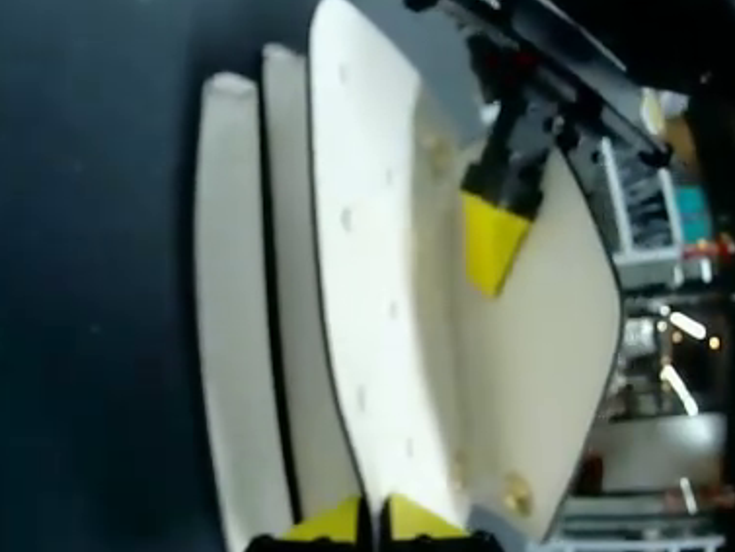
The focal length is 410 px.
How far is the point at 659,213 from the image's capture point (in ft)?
7.017

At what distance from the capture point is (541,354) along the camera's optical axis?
0.137 m

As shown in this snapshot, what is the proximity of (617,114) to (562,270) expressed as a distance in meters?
0.075

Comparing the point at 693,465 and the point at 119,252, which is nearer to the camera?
the point at 119,252

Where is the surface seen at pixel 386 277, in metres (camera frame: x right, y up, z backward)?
(0.006, -0.001, -0.128)

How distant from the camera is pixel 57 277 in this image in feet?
0.284

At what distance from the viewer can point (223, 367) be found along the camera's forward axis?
125mm

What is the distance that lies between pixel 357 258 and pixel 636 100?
0.141 metres

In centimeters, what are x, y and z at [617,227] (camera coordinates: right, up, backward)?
(163.7, 37.8, -238.4)

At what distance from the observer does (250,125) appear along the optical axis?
0.152 meters

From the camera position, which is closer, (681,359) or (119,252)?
(119,252)

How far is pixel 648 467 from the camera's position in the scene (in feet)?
10.804

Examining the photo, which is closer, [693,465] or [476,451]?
[476,451]

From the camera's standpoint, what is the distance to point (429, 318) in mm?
156

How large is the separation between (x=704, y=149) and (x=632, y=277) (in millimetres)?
1851

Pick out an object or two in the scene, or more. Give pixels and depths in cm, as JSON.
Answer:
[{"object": "white panel", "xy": [373, 264], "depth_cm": 12.1}]

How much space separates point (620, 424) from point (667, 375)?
73.0 centimetres

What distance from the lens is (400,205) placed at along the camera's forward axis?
0.470 ft
